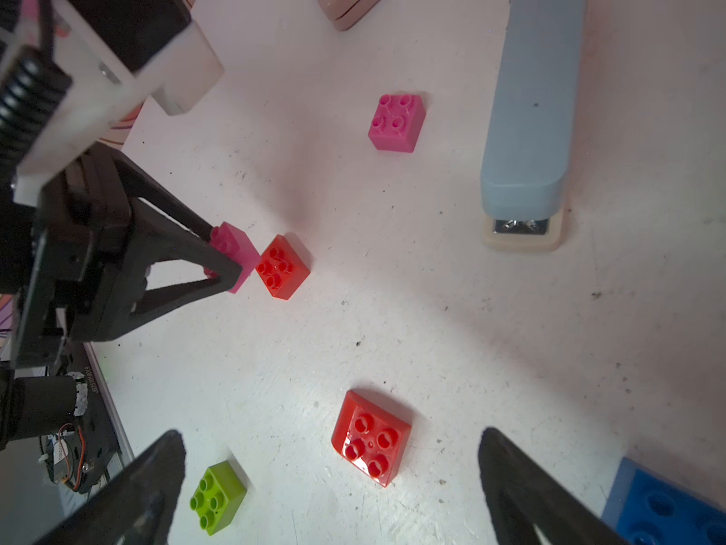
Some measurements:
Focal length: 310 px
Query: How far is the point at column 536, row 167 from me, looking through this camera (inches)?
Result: The point at column 536, row 167 sits about 5.5in away.
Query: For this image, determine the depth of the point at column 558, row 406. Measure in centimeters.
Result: It's roughly 17.2cm from the lens.
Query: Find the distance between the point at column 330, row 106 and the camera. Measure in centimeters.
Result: Somewhere near 28.5cm.
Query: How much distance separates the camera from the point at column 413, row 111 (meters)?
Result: Roughly 0.226m from the viewpoint.
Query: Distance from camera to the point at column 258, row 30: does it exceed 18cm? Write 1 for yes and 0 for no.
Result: 1
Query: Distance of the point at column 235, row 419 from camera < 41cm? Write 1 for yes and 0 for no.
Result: 1
